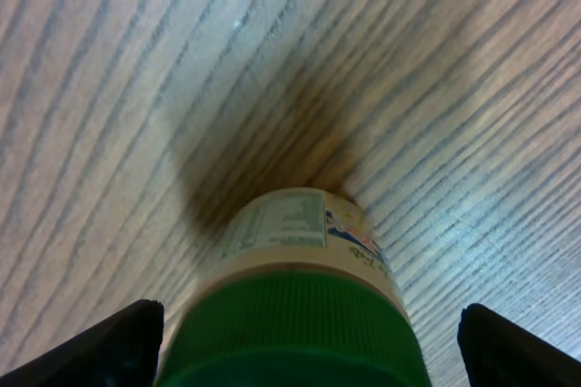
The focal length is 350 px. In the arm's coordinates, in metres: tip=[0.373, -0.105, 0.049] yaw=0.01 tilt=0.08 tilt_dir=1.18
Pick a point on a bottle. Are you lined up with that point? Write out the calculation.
Bottle: at (294, 232)
Where the gripper would land: (309, 229)
Gap right in the picture ~ -0.005 m
Gap up in the picture ~ 0.020 m
Picture right, in the arm's axes = (cos(yaw), sin(yaw)) = (cos(0.01), sin(0.01)) = (1.000, 0.010)
Picture up, in the arm's axes = (-sin(yaw), cos(yaw)) = (-0.010, 1.000)
Move = gap right * picture right + gap up * picture up = -0.005 * (1.000, 0.010) + 0.020 * (-0.010, 1.000) = (-0.005, 0.020) m
Goal = tip + move = (0.373, -0.105) + (-0.005, 0.020) = (0.368, -0.085) m
Length of the move = sqrt((-0.005)**2 + 0.020**2) = 0.021 m
Lined up (within 0.02 m)? 0.021 >= 0.02, so no
